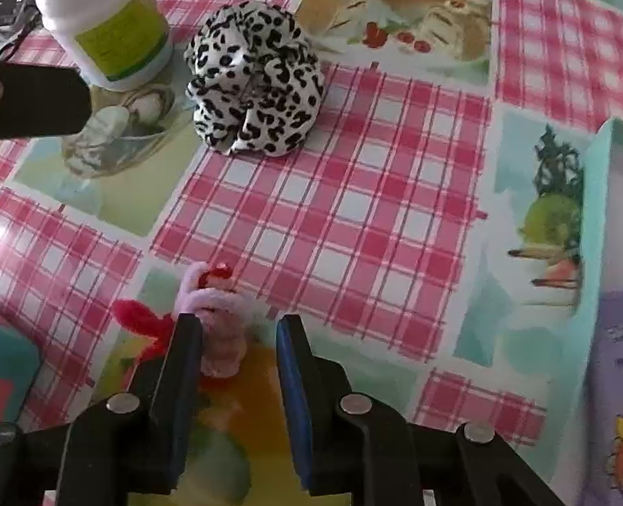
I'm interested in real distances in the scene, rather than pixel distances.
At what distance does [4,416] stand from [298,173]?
17.0 cm

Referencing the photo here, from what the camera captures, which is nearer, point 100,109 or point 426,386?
point 426,386

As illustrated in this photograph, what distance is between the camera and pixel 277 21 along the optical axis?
164 millimetres

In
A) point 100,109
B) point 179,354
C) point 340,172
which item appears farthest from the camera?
point 100,109

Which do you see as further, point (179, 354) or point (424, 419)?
point (424, 419)

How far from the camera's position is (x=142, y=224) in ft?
0.557

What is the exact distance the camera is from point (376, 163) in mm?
169

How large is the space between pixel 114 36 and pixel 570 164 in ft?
0.740

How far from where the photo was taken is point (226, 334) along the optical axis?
13.6 centimetres

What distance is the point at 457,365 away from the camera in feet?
0.448

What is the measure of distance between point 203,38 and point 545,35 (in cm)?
19.0

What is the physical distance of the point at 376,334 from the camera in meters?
0.144

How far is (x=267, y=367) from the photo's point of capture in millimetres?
143

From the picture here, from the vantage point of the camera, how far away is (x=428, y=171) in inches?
6.49

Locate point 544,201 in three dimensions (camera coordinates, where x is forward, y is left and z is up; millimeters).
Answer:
(154, -100, 19)

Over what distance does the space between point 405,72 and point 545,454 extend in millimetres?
176

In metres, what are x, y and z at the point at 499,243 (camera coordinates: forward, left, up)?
(0.150, -0.075, 0.002)
